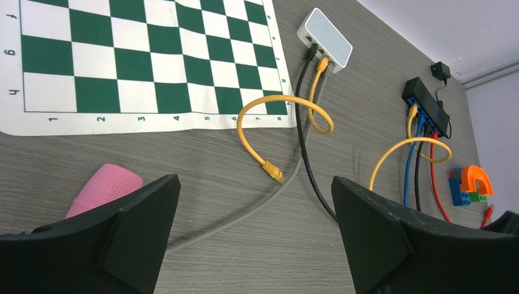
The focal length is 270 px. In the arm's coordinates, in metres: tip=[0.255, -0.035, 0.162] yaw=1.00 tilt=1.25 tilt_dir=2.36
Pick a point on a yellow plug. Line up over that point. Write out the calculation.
Yellow plug: at (271, 168)
Spot straight below the gripper: (177, 204)
Offset right in the picture: about 0.112 m
Offset up in the picture: about 0.051 m
Picture right, in the arm's axes = (cos(yaw), sin(yaw)) = (cos(1.00), sin(1.00)) = (0.540, 0.841)
Picture up, in the arm's axes = (-sin(yaw), cos(yaw)) = (-0.841, 0.540)
Move = offset right * picture right + offset up * picture up = 0.112 * (0.540, 0.841) + 0.051 * (-0.841, 0.540) = (0.018, 0.122) m
Goal = tip + move = (0.255, -0.035) + (0.018, 0.122) = (0.273, 0.087) m
Distance to move = sqrt(0.018^2 + 0.122^2) = 0.123 m
Lined up before the move (within 0.02 m)? 0.123 >= 0.02, so no
